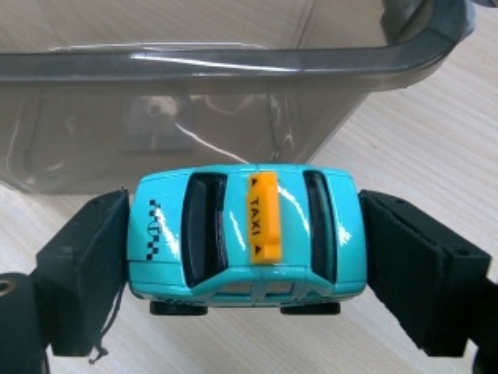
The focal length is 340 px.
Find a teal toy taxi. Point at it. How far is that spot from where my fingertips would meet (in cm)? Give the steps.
Where the fingertips would meet: pixel (240, 209), depth ≈ 11.2 cm
Teal toy taxi: pixel (248, 232), depth ≈ 7.9 cm
Ahead = object depth − fingertip depth = 7.9 − 11.2 = -3.3 cm
Right of the fingertips ≈ -0.1 cm
Down from the fingertips ≈ 0.4 cm
Distance = √(ahead² + right² + down²) = √((-3.3)² + (-0.1)² + 0.4²) = 3.3 cm
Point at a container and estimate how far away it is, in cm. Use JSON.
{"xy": [78, 95], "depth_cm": 10.2}
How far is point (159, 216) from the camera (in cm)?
8.6
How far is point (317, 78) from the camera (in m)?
0.104
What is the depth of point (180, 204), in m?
0.085
